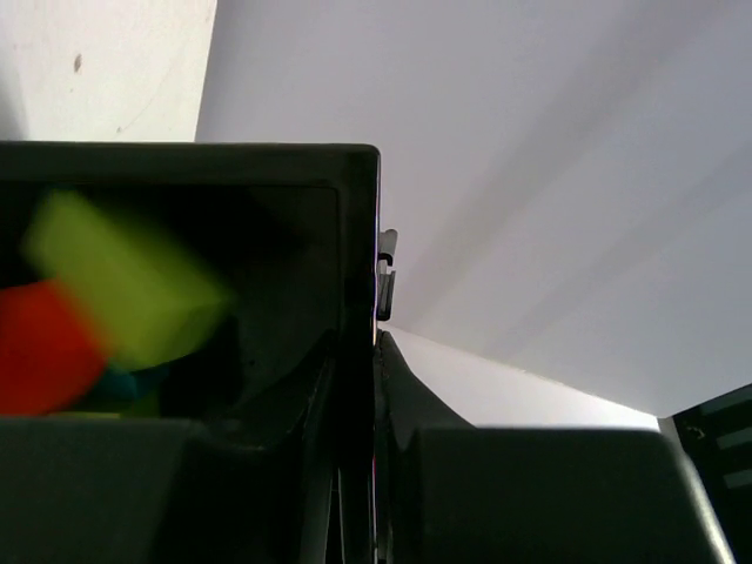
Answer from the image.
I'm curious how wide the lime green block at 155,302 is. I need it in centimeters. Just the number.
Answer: 3.1
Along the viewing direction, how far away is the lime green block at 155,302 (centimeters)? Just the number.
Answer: 12.0
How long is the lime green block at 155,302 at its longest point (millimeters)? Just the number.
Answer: 58
